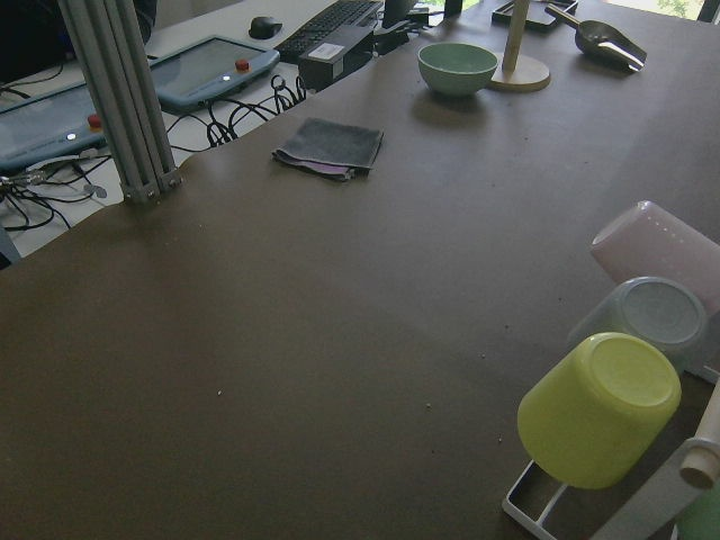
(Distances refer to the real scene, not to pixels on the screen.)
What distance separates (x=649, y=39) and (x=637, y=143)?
0.488 metres

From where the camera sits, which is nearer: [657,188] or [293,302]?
[293,302]

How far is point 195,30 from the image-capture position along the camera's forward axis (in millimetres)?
1361

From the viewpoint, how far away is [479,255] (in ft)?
1.929

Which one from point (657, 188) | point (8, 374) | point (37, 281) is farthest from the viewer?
point (657, 188)

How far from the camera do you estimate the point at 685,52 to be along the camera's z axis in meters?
1.065

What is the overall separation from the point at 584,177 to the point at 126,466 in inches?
25.13

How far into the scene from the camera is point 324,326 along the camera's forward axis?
0.507 m

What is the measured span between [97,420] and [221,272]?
189 millimetres

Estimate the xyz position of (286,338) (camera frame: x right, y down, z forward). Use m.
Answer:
(-0.070, 0.062, 0.496)

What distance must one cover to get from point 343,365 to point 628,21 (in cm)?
115.5

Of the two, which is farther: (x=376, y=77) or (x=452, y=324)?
(x=376, y=77)

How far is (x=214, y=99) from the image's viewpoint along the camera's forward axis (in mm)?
1046

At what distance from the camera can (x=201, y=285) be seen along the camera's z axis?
0.542 m

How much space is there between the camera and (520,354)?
0.489m

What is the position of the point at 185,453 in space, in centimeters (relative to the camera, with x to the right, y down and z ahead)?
(-13.8, 14.2, 41.0)

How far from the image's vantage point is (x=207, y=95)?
103.2 centimetres

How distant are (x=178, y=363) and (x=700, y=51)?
46.57 inches

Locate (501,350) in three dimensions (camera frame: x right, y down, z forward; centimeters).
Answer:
(13.2, 7.3, 49.3)

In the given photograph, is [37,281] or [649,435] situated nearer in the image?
[649,435]

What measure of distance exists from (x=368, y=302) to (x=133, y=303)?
0.235m

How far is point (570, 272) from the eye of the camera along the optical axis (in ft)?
1.878

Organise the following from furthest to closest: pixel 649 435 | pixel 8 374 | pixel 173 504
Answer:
pixel 8 374 > pixel 173 504 > pixel 649 435
